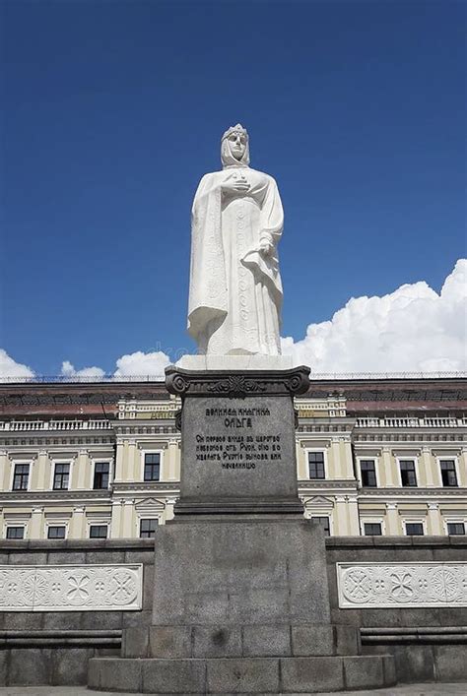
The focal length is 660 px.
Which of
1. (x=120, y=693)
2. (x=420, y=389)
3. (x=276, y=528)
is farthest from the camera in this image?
(x=420, y=389)

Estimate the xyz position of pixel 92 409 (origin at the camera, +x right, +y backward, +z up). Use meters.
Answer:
(-12.26, -57.53, -5.30)

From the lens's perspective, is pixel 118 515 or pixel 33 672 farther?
pixel 118 515

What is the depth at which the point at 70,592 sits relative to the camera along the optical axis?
8703 millimetres

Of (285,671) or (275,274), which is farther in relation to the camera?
(275,274)

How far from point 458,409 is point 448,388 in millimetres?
7805

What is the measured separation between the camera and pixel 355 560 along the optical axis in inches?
350

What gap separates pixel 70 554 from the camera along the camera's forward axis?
8875 mm

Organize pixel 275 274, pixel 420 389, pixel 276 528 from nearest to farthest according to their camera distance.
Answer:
pixel 276 528 < pixel 275 274 < pixel 420 389

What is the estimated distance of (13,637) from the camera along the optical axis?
828cm

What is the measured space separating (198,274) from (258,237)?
1.23 meters

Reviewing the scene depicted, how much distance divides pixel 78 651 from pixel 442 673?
450 cm

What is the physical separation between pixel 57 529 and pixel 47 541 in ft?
135

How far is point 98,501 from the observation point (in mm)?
48031

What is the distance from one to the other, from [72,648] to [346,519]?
40.4 m

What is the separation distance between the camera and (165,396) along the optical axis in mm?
53500

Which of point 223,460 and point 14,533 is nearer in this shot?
point 223,460

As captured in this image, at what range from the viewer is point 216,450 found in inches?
368

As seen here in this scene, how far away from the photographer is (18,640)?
8.27m

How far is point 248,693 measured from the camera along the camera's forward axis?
23.3 feet

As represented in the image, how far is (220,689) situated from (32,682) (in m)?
2.55

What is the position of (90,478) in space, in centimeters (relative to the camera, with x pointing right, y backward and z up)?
(-1055, -4881, -964)

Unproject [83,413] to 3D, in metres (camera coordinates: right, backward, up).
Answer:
(-12.26, -54.12, -5.38)
